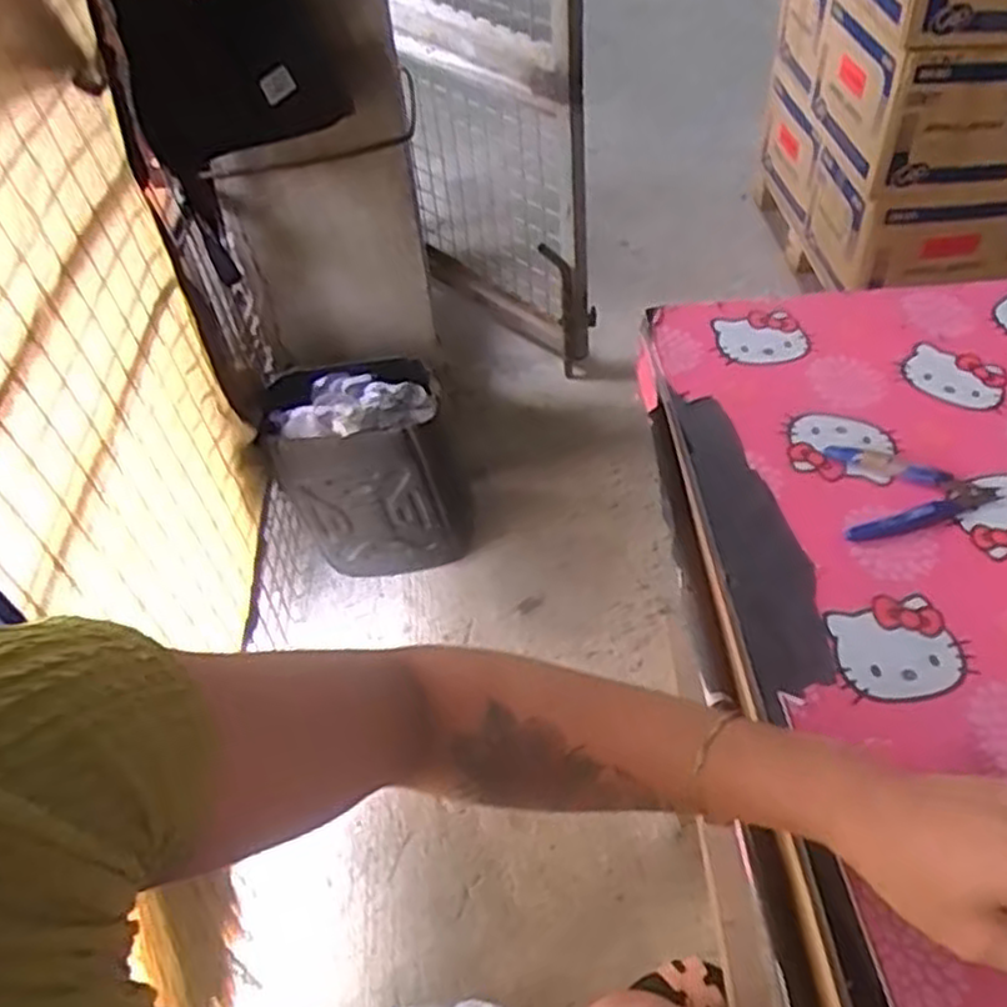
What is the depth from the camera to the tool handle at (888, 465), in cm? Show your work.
Opposite edges: (821, 450), (952, 481)
Actual size across the view ≈ 9.8 cm
Size in pixels = √((952 - 821)² + (481 - 450)²) = 135 px
Focal length ≈ 870 px
Distance from the camera = focal length × actual size / size in pixels = 870 × 9.8 / 135 = 63.2 cm
